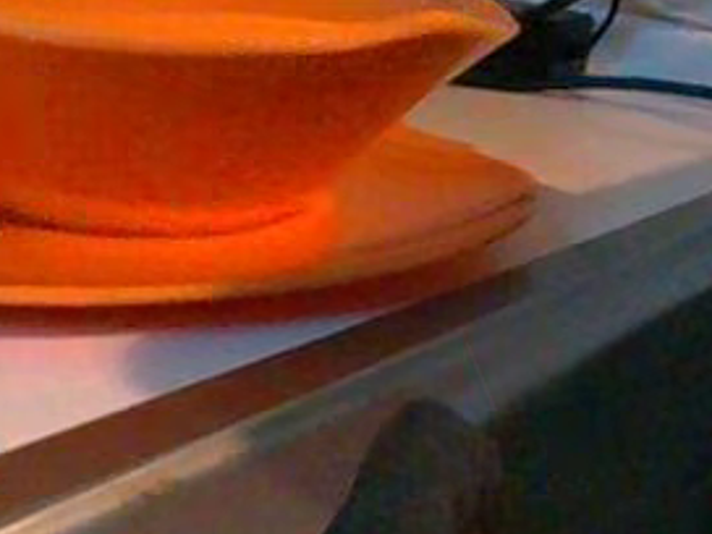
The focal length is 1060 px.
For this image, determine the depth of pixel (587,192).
359 millimeters.
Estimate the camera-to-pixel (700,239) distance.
320 millimeters.
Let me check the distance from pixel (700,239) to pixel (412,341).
136 millimeters.
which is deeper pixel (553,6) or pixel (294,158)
Pixel (553,6).
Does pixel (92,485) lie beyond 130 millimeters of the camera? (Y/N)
Y.
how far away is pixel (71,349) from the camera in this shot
218 millimeters.
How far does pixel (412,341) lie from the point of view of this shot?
227 millimeters.
